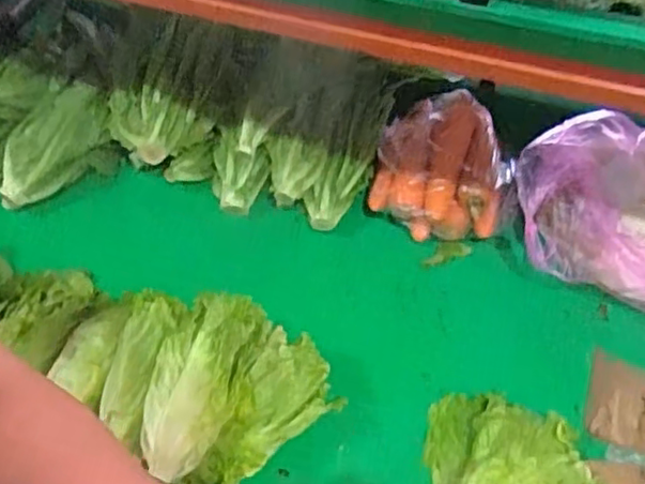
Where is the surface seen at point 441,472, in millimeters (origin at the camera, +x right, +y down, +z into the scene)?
(135, 264, 772)

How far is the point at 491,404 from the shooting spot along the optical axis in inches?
32.47

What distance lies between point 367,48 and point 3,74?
0.698 meters

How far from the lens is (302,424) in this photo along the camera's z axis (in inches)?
30.17

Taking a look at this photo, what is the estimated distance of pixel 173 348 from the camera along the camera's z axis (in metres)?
0.733

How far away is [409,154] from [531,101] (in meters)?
0.228

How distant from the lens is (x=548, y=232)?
0.926 m

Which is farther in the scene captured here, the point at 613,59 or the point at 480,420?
the point at 480,420

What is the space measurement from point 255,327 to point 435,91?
1.921 ft

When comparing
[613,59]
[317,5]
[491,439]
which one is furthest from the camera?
[491,439]

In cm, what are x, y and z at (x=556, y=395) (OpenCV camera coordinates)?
(36.7, 24.3, 107.7)

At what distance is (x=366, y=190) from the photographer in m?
1.018

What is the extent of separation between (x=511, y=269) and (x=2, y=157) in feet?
2.645

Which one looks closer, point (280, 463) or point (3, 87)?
point (280, 463)

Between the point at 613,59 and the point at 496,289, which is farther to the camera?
the point at 496,289

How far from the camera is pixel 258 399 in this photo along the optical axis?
75.8cm

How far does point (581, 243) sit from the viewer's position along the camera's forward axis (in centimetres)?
89.9

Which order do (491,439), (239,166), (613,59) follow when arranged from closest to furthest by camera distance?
(613,59) < (491,439) < (239,166)

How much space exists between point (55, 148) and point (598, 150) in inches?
31.25

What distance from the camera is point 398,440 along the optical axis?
32.80 inches

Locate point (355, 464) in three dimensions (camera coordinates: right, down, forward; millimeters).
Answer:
(39, 266, 803)

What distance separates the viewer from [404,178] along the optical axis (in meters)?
0.979

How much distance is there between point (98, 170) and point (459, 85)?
61.0 centimetres
